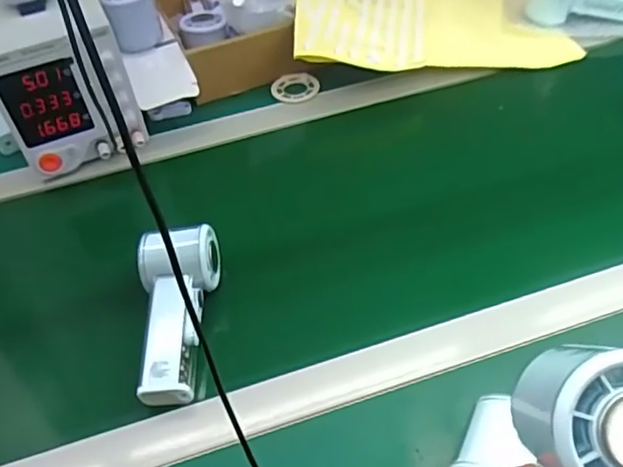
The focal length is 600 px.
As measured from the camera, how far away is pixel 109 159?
66.1 centimetres

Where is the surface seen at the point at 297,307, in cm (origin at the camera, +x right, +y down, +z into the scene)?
(-2.2, 11.4, 92.7)

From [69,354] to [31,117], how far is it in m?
0.428

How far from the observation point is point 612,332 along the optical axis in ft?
1.547

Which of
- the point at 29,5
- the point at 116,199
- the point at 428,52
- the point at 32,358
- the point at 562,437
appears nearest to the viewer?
the point at 562,437

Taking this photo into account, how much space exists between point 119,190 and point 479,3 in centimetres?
54.2

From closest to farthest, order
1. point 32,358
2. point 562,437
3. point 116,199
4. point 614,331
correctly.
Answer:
point 562,437
point 614,331
point 116,199
point 32,358

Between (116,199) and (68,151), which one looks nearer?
(68,151)

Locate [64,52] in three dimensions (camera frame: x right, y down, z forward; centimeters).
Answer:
(-23.5, -17.3, 56.9)

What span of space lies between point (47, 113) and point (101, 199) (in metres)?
0.183

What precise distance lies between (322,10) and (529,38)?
0.868 ft

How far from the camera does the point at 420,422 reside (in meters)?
0.443

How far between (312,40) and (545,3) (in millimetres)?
347

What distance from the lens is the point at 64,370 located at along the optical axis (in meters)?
0.899

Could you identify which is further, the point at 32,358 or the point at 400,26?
the point at 32,358

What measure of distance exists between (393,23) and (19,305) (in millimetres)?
613

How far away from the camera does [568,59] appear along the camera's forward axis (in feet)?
2.426

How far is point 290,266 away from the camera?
3.007ft

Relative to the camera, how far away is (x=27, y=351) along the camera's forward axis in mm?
857

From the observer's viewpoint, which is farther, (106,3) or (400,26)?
(400,26)

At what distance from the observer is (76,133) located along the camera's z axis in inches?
24.67

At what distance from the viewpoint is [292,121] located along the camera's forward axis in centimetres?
72.5

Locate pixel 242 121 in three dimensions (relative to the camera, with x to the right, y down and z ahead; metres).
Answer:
(-0.081, -0.132, 0.706)
